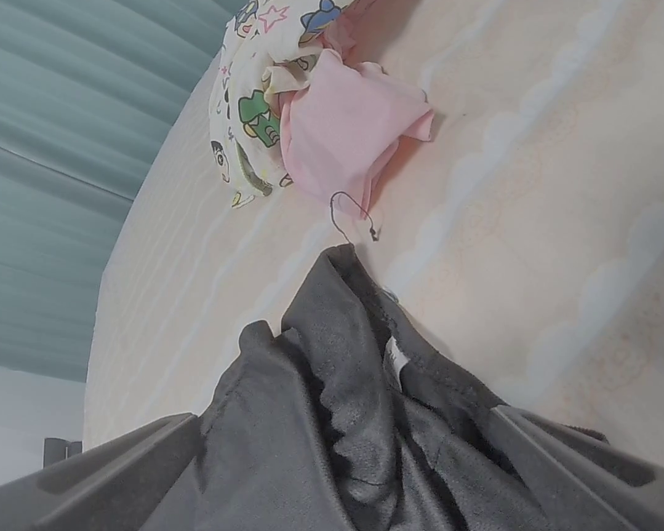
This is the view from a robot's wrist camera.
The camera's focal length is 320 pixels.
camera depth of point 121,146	127.8 centimeters
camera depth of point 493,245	12.6 centimeters
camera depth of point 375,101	15.4 centimeters
